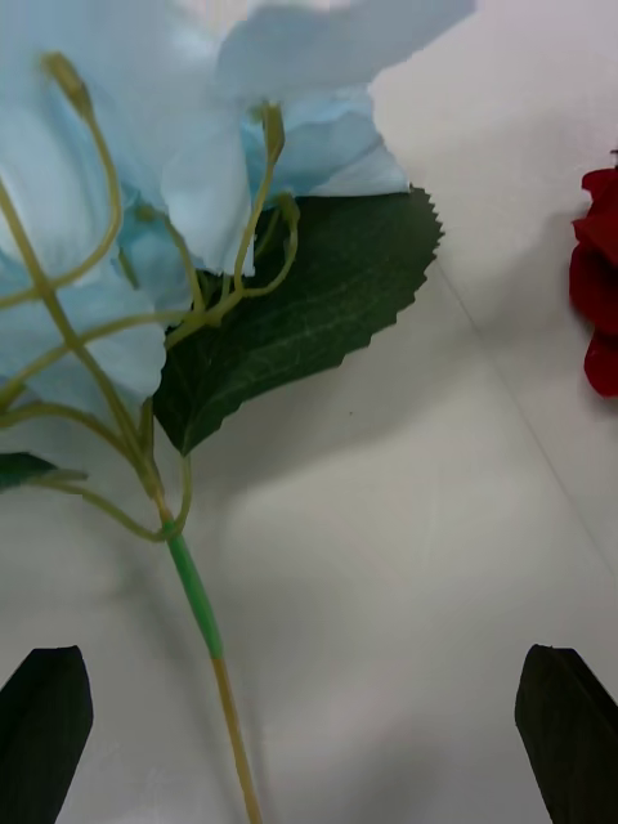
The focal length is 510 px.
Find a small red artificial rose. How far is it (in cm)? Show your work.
Position in the image: (592, 287)
Opposite edges: (593, 171), (593, 385)
Apparent size = 385 − 171 = 214 px
Physical size ≈ 6.1 cm
Distance from the camera = focal length × physical size ÷ apparent size = 510 × 6.1 ÷ 214 = 14.5 cm
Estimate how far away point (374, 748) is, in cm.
12.9
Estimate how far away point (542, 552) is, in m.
0.139
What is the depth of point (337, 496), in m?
0.137
